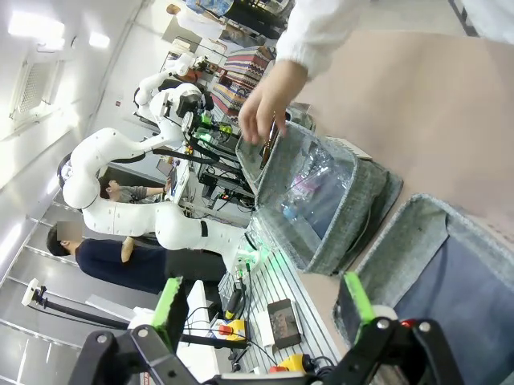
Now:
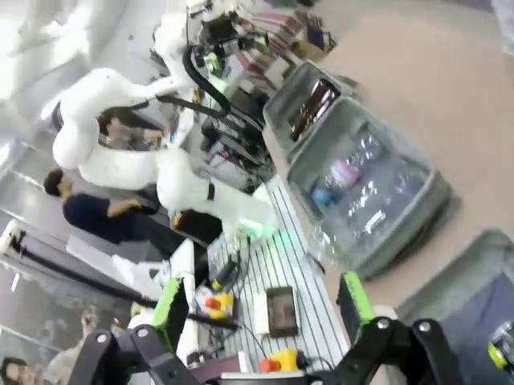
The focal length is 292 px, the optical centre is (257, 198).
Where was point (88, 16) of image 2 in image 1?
[72, 89]
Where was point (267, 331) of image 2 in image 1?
[272, 342]
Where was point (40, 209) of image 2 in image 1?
[60, 279]
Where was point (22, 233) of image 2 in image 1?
[43, 287]
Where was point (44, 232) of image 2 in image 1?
[68, 300]
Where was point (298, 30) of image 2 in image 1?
[265, 66]
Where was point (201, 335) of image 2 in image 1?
[222, 362]
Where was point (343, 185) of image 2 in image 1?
[305, 198]
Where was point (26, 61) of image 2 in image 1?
[23, 142]
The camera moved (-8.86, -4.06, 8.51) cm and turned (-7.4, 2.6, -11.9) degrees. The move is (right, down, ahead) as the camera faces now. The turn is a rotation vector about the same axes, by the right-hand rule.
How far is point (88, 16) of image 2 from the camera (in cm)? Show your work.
Same point in image 1: (72, 89)
Lens distortion: too large to triangulate
Depth by eye ≈ 320.7 cm
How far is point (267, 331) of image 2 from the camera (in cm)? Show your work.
Same point in image 1: (272, 342)
Lens distortion: too large to triangulate
Depth by eye ≈ 68.5 cm
